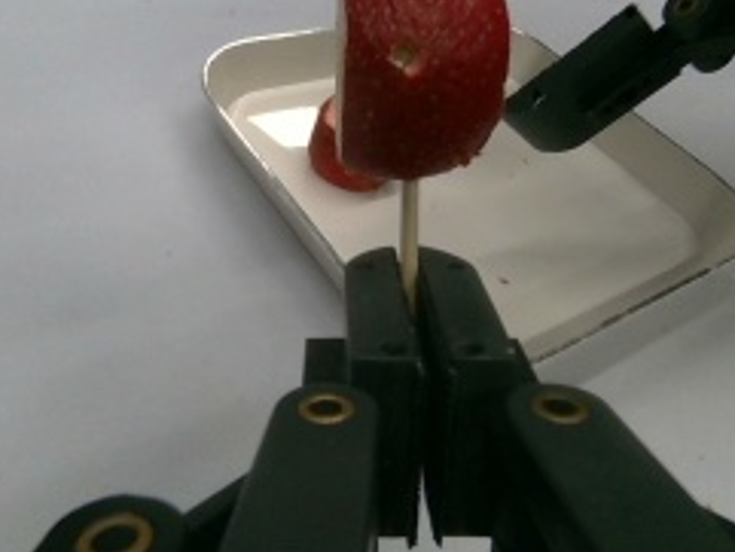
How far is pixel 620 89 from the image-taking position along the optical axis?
0.539 feet

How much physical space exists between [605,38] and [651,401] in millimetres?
97

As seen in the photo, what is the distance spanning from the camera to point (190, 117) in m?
0.224

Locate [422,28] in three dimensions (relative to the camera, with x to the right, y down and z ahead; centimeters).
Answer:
(0.6, -2.7, 7.1)

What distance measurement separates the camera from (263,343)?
0.551 feet

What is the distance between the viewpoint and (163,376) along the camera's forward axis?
155 mm

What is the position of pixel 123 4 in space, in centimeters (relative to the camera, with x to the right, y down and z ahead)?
(-10.0, -11.2, 26.5)

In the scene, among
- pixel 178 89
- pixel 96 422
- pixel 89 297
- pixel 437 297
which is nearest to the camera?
pixel 437 297

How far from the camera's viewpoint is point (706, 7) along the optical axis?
0.480ft

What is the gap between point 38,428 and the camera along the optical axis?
13.9 centimetres

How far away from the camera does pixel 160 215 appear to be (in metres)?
0.190

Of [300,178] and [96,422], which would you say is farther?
[300,178]

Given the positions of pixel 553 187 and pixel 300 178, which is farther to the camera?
pixel 553 187

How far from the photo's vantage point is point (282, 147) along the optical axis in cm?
22.0

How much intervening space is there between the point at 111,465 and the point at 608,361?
0.441 feet

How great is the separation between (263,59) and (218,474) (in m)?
0.152

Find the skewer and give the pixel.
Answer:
(410, 224)

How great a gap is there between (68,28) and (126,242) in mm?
116
